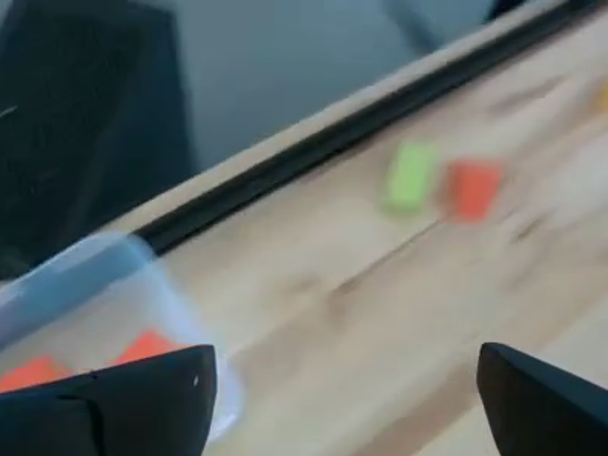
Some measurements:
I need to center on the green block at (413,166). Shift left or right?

right

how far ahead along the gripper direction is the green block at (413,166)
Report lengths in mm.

328

